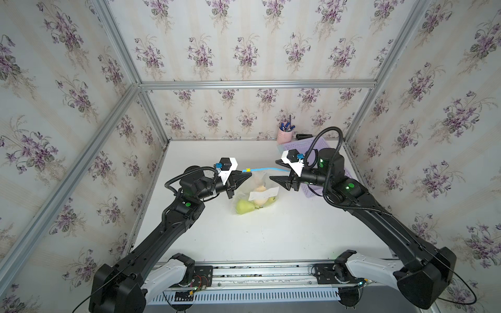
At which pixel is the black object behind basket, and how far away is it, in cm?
(299, 136), 124.9 cm
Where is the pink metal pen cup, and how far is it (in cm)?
(282, 137), 115.0 cm
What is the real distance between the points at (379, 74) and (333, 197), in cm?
76.8
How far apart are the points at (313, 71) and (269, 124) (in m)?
0.38
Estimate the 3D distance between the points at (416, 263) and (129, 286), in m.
0.59
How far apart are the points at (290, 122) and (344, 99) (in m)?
0.32
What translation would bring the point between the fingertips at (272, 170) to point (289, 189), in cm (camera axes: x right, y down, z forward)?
5.1, 5.8, -5.3
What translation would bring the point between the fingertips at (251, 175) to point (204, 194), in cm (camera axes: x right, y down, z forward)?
-14.9, 5.6, -5.6
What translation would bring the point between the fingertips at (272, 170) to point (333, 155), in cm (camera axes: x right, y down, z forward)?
15.7, -5.2, -13.9
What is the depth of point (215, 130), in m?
1.21
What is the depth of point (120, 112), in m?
0.79
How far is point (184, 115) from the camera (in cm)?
112.4
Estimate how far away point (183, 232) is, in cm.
53.6
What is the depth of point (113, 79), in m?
0.80
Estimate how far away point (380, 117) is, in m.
0.99
